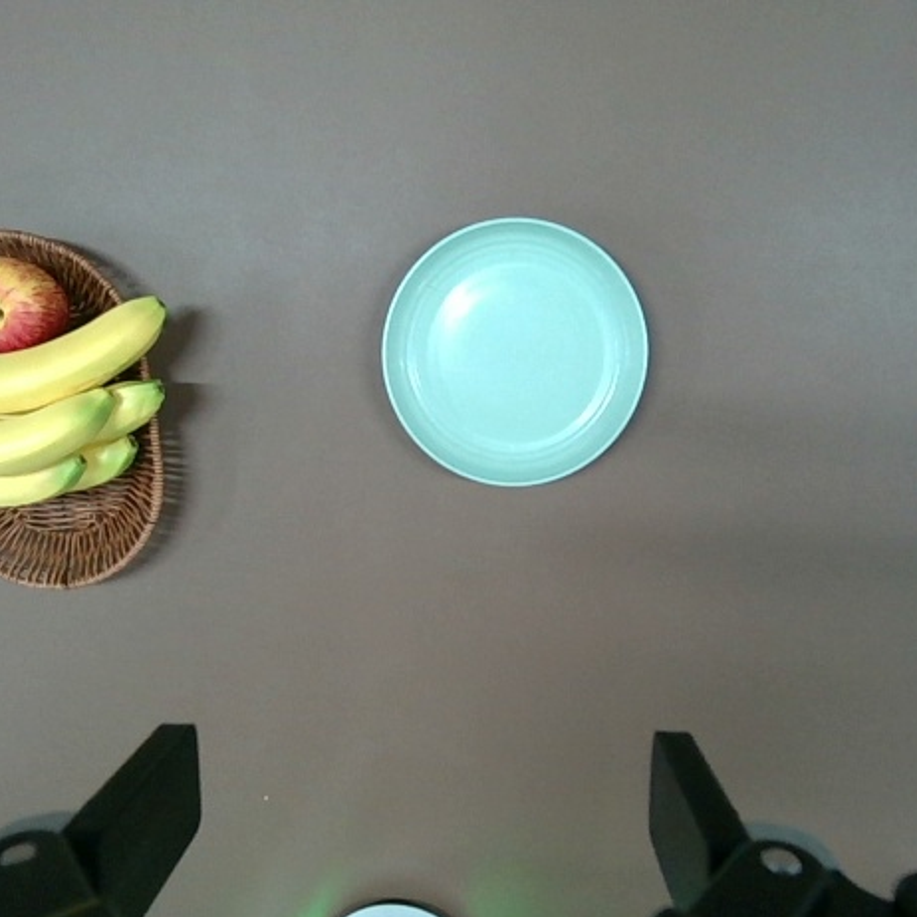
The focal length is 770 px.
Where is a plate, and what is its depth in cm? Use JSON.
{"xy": [515, 348], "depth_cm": 59.4}
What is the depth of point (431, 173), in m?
0.573
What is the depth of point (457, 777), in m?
0.685
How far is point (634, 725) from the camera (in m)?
0.667
